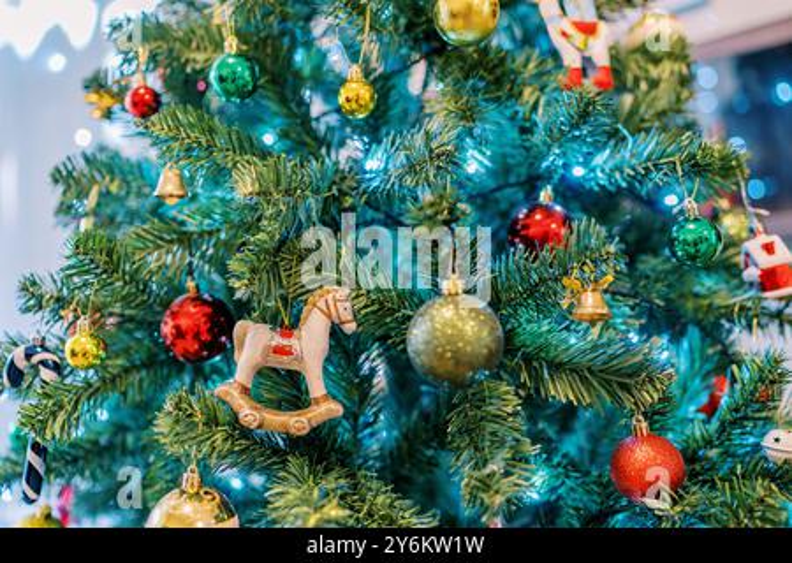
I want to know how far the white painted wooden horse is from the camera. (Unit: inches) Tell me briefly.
About 29.4 inches.

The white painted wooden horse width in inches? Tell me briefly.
Around 3.4 inches across.

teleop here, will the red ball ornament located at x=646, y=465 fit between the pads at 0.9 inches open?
No.

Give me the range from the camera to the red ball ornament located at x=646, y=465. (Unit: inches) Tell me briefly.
Close to 28.9 inches.

